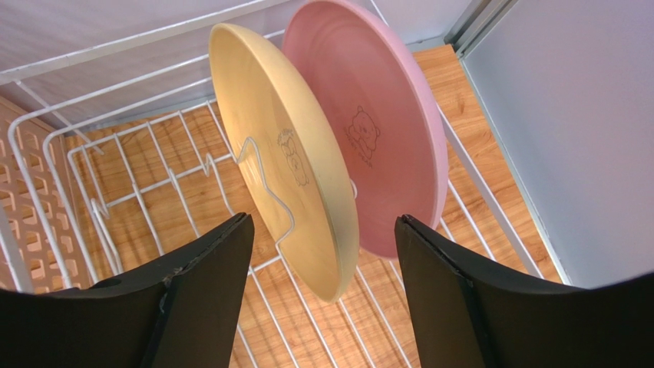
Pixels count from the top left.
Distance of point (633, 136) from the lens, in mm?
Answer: 300 mm
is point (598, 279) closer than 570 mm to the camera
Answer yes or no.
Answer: yes
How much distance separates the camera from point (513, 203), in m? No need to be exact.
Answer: 0.38 m
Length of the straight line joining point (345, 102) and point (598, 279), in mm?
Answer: 351 mm
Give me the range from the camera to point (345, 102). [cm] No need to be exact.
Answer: 26 cm
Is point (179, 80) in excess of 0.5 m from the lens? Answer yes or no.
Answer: no
